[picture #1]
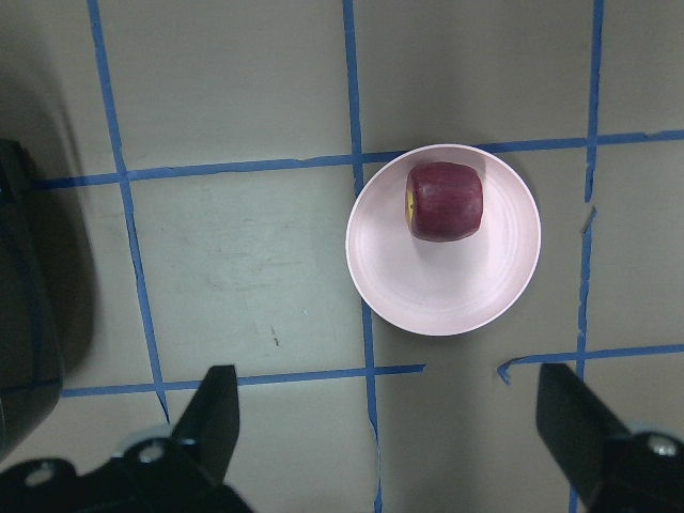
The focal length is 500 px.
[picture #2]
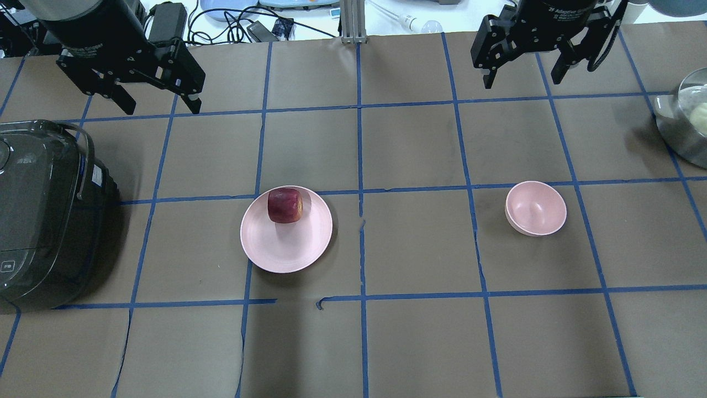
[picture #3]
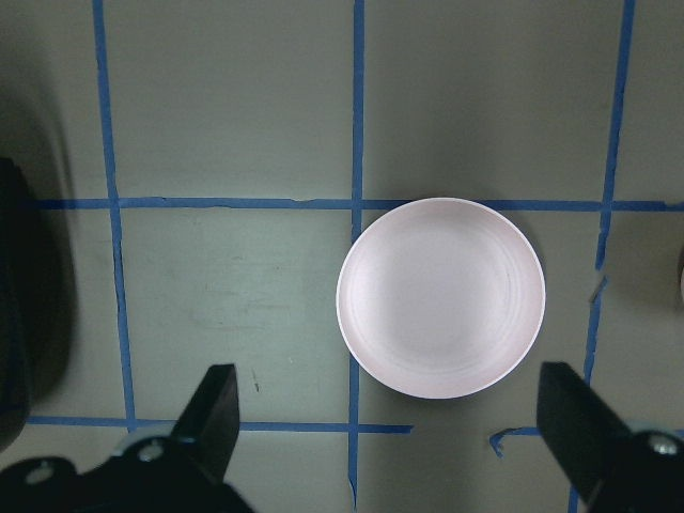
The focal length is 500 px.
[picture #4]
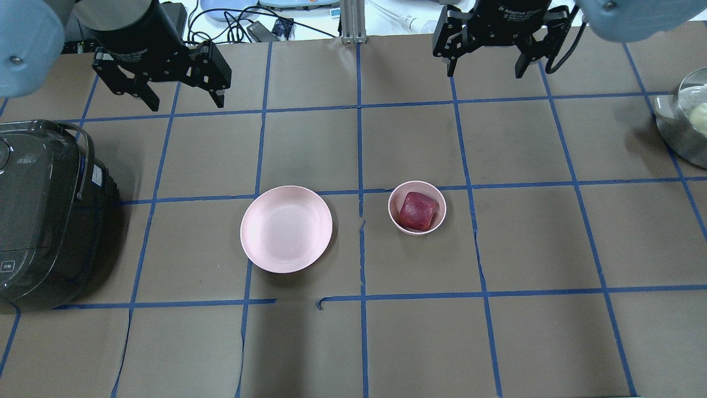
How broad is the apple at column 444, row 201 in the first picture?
72 mm
